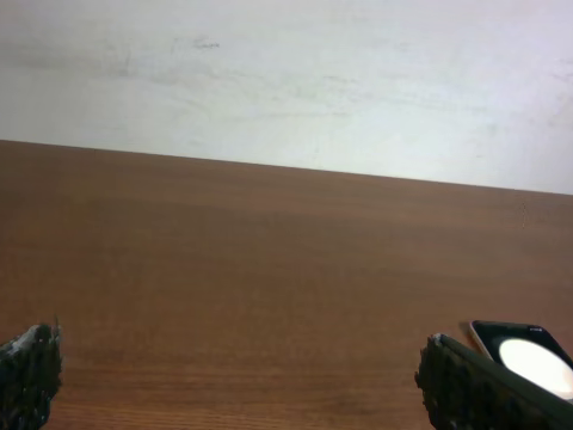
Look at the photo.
Q1. How far are you from the phone at pixel (518,345)? Measure from the fingertips. No need to be exact. Say it as you would aloud.
A1. Three hundred forty-eight millimetres.

